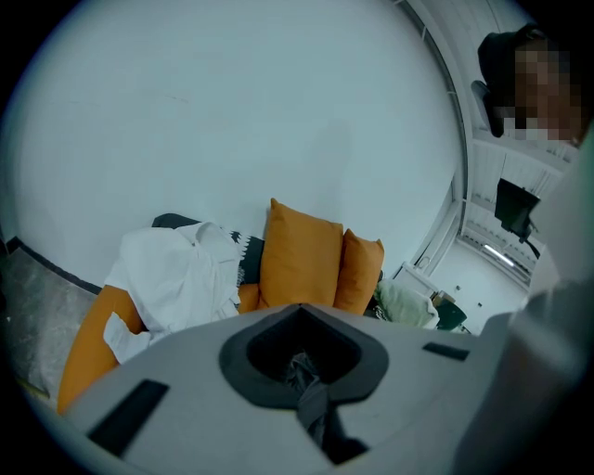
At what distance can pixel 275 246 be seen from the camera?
44.0 cm

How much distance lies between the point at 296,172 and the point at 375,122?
1.473 feet

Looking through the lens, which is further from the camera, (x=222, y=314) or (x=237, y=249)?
(x=237, y=249)

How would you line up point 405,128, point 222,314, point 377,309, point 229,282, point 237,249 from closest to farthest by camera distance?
point 222,314
point 229,282
point 237,249
point 405,128
point 377,309

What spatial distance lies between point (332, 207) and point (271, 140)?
35.3 cm

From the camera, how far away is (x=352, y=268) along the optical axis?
0.57m

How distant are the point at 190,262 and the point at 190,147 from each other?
0.31 metres

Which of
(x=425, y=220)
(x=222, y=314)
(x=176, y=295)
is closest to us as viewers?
(x=176, y=295)

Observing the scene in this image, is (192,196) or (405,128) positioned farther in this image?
(405,128)

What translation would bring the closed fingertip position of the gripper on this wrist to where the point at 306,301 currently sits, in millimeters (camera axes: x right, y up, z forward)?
(27, -170, 361)

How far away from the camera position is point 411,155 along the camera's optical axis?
0.64m

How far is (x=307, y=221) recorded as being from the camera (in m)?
0.49

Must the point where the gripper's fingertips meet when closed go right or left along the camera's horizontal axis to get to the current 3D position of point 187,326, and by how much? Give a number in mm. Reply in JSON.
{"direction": "left", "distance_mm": 239}

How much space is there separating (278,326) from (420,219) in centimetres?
153.5

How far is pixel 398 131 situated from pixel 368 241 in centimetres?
61.2

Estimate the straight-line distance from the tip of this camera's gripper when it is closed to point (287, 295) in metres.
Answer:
0.36

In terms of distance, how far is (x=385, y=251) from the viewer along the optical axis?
3.175 feet

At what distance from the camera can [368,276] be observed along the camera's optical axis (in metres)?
0.57

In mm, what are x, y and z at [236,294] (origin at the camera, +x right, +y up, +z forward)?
(-160, -150, 339)

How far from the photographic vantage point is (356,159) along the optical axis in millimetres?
523

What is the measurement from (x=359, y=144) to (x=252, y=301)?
2.394 feet

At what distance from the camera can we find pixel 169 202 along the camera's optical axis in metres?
0.33

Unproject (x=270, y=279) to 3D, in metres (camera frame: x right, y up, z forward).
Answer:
(-0.083, -0.133, 0.430)

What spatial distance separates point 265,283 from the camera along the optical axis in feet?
1.41

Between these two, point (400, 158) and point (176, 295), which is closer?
point (176, 295)

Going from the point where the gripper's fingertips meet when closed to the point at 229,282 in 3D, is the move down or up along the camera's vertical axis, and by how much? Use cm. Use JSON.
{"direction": "down", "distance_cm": 6.5}

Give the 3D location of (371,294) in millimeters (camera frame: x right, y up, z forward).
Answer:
(379, -287, 633)
